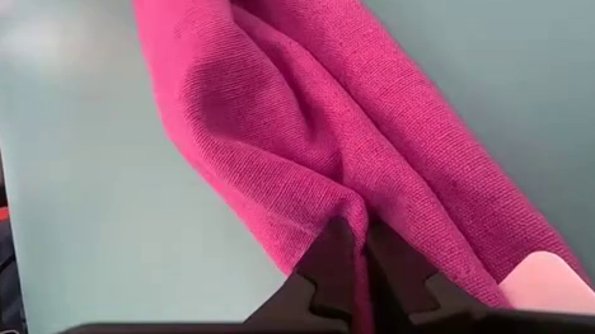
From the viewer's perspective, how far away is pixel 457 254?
0.102m

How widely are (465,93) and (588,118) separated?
33 millimetres

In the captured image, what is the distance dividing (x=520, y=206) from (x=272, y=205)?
6.6 centimetres

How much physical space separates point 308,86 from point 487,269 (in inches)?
2.93

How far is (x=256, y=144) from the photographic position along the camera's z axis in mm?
129

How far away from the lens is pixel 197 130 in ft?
0.408

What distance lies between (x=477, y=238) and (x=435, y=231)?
0.045ft

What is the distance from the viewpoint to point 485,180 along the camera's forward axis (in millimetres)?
109

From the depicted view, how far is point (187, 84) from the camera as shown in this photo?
125 millimetres

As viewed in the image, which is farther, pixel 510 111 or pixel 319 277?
pixel 510 111

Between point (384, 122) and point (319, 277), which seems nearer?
point (319, 277)

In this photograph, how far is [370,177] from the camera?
115 mm

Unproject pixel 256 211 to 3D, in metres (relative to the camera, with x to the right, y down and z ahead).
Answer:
(-0.012, 0.013, 0.123)

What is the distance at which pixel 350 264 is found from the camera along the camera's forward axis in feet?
0.260

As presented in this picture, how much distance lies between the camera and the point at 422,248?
0.104 metres

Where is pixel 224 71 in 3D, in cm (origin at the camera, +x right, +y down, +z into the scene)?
(-2.2, -2.9, 12.7)

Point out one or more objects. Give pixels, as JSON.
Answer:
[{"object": "white tag", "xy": [552, 281]}]
